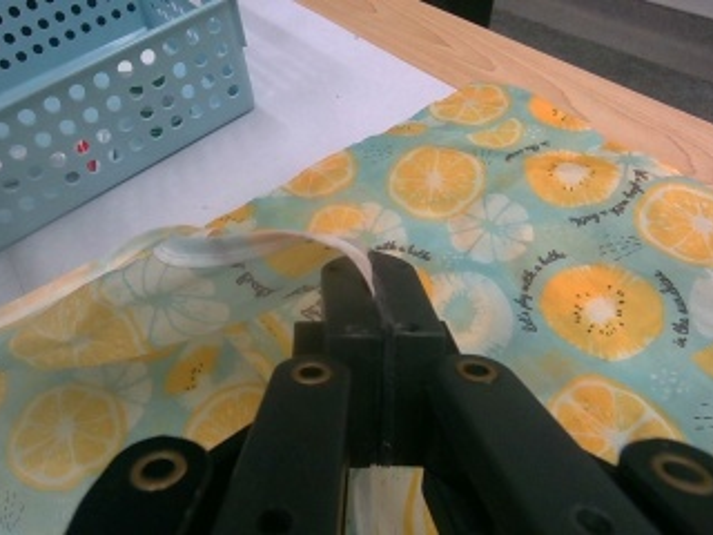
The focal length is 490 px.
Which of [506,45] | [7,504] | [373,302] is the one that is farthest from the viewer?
[506,45]

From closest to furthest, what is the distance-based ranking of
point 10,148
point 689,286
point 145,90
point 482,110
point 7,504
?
point 7,504, point 689,286, point 10,148, point 145,90, point 482,110

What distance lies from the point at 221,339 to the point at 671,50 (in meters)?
1.637

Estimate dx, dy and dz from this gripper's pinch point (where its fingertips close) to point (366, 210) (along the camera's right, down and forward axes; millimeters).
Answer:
(5, -38, 158)

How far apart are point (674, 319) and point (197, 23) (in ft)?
0.939

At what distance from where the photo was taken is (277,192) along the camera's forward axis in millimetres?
285

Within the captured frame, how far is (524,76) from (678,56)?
1.332 meters

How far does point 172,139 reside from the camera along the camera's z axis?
313 mm

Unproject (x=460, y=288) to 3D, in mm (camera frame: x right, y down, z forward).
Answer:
(50, 10, 239)

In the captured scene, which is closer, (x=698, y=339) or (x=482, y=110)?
(x=698, y=339)

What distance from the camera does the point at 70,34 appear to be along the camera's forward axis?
15.75 inches

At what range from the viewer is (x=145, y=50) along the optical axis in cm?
26.4

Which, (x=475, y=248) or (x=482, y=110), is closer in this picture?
(x=475, y=248)

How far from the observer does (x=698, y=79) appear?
132.4cm

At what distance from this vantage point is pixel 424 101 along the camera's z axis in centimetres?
33.5

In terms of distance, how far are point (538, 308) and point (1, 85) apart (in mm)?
451

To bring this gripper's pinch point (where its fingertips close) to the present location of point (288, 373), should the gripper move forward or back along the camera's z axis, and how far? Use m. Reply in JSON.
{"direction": "back", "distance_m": 0.042}

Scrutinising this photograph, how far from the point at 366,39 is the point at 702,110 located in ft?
3.947

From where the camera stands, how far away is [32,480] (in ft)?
0.634

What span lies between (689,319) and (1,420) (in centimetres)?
30.3

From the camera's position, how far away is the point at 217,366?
8.67 inches

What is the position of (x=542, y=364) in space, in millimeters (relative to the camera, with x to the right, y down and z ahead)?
(78, 41, 211)

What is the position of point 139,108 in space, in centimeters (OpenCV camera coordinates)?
(-13.2, -9.7, 28.4)

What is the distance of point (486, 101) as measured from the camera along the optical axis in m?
0.313

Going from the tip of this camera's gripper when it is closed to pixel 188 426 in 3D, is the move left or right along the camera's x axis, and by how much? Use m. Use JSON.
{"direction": "left", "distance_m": 0.075}

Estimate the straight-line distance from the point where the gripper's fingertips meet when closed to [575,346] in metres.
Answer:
0.141
